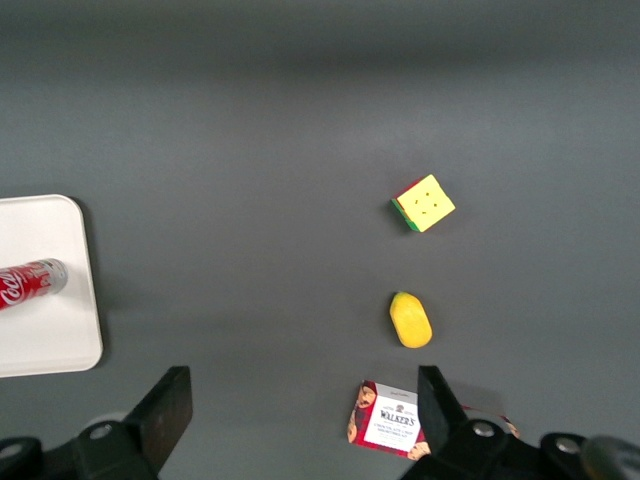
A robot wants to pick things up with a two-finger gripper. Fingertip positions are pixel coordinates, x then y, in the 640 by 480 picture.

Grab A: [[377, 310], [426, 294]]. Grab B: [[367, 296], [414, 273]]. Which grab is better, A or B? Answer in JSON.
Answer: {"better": "A", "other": "misses"}

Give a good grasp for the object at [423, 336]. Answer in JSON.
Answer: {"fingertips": [[386, 326], [429, 310]]}

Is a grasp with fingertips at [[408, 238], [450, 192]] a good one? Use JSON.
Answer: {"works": true}

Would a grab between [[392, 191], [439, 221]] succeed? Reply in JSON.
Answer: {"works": true}

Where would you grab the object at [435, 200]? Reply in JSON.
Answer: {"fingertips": [[397, 220], [443, 187]]}

